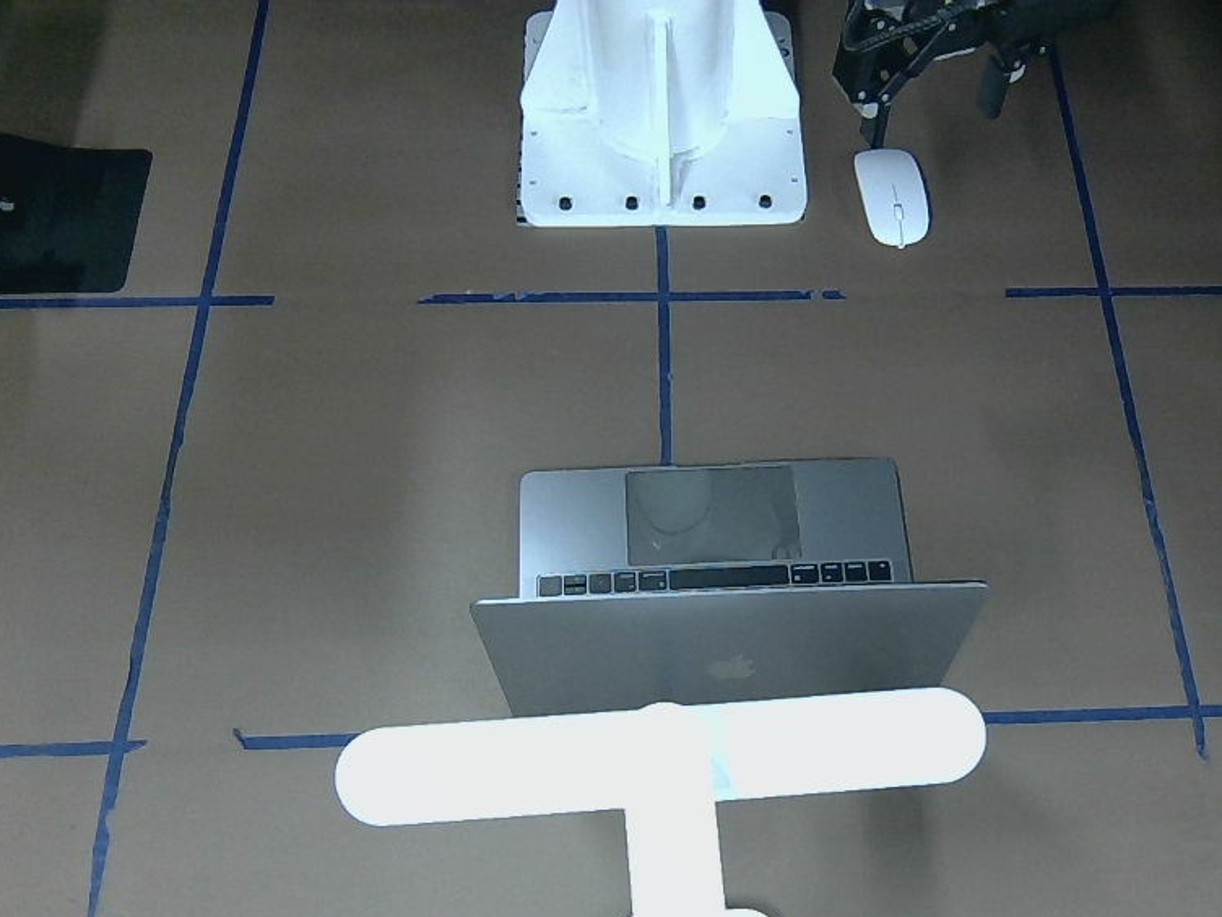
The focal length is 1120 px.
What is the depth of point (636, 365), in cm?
96.6
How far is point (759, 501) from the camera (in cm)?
90.8
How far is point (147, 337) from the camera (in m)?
0.96
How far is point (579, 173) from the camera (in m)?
1.03
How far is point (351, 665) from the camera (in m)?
0.85
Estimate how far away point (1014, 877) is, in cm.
80.5
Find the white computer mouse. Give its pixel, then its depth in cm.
(892, 186), 102.7 cm
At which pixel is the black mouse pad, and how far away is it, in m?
(38, 217), 1.002 m
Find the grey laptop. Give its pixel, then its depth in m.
(658, 582), 0.872 m
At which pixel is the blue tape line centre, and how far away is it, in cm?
(665, 366), 96.5 cm
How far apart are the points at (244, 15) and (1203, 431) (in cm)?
100.8
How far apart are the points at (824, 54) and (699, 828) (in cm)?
93.4
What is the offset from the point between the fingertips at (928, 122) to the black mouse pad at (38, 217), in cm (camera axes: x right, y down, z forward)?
-75.8, -1.3, 23.0
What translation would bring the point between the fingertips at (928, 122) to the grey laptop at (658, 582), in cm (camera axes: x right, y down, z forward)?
-19.3, 31.5, 10.0
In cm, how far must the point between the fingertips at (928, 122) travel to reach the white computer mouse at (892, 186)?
26.1
